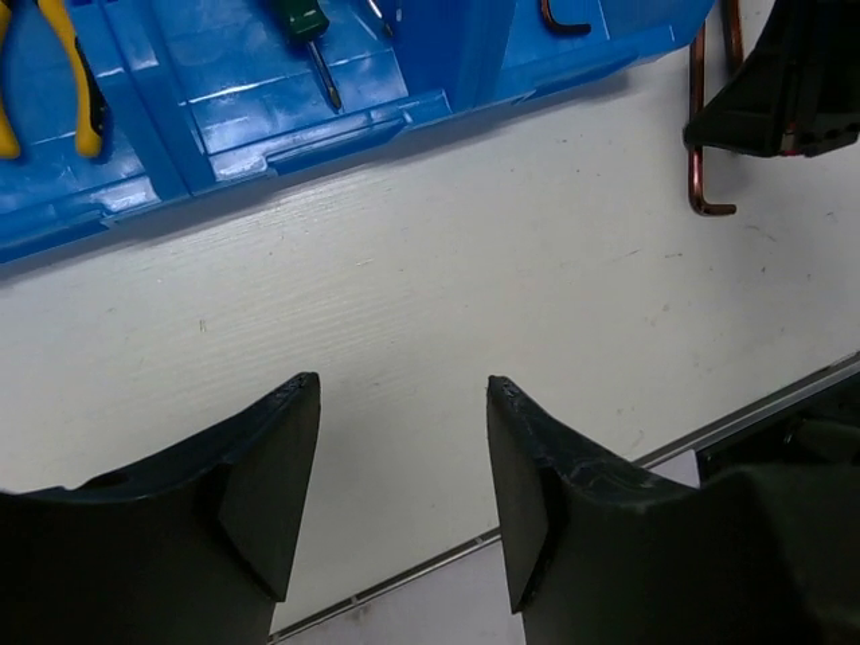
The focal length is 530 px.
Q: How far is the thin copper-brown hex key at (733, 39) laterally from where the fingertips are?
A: 23.5 centimeters right
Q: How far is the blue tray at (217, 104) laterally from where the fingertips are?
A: 11.0 centimeters left
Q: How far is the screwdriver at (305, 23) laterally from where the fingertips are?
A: 5.7 centimeters left
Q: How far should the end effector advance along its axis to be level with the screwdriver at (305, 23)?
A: 22.0 centimeters
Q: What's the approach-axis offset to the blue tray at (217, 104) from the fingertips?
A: 20.0 centimeters
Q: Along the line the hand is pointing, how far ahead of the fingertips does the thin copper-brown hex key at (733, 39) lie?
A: 33.0 centimeters
